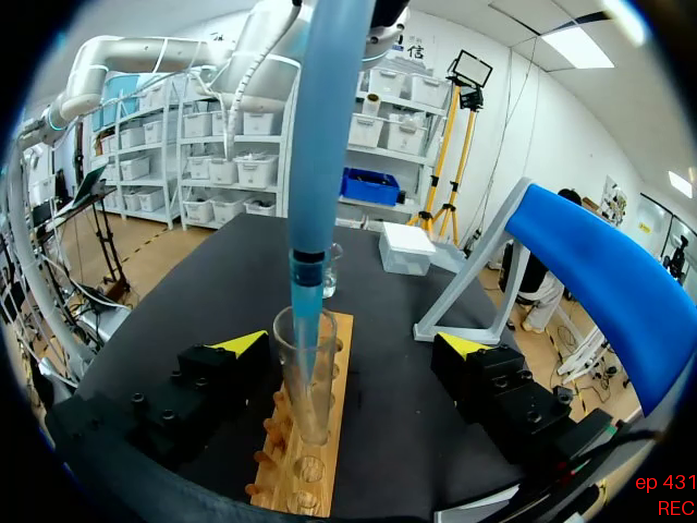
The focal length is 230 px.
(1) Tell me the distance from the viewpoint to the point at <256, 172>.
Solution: 5.3 ft.
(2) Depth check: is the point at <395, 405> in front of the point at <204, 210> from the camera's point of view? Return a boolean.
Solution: True
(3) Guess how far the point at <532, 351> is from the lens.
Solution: 4.1 ft.
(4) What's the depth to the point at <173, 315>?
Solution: 0.9 ft.
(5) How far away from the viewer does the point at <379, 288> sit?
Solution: 1.4 ft.
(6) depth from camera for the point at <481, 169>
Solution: 6.7 ft.
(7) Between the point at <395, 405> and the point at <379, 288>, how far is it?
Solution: 0.8 ft.
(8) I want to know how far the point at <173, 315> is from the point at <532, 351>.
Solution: 6.6 ft.
